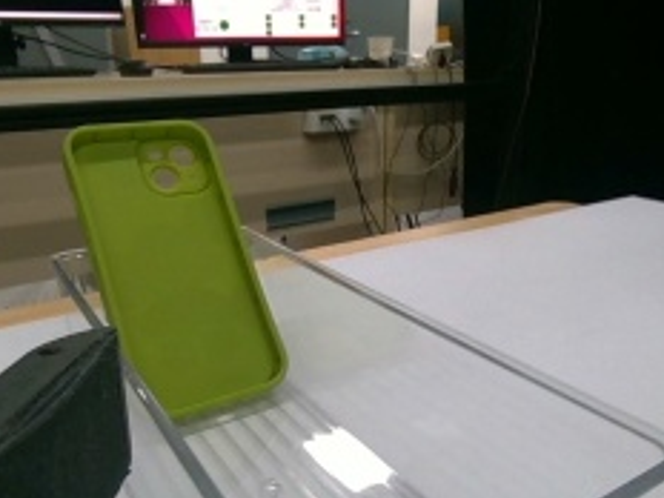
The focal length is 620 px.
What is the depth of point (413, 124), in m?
1.764
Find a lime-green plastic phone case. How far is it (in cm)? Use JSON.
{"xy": [187, 307], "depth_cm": 30.6}
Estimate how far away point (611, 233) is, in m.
0.574
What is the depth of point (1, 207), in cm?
130.9
